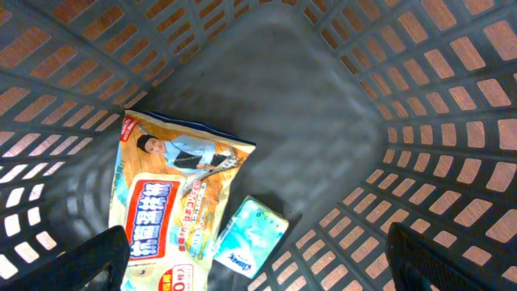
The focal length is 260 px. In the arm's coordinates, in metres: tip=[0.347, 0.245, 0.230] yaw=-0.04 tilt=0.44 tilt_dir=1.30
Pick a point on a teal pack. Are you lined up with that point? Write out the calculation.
Teal pack: pixel (250, 237)
Where the gripper would land: (239, 170)
Error right in the image ≈ 0.012 m
Error up in the image ≈ -0.070 m
Image right, in the arm's axes = (cos(yaw), sin(yaw)) = (cos(-0.04), sin(-0.04)) = (0.999, -0.040)
Image up, in the arm's axes = (-sin(yaw), cos(yaw)) = (0.040, 0.999)
Move = error right × image right + error up × image up = 0.012 × (0.999, -0.040) + (-0.070) × (0.040, 0.999) = (0.009, -0.070) m
Goal = tip + move = (0.347, 0.245) + (0.009, -0.070) = (0.356, 0.175) m
Distance to move = √(0.009² + (-0.070)²) = 0.071 m
Lined up (within 0.02 m)? 0.071 ≥ 0.02, so no
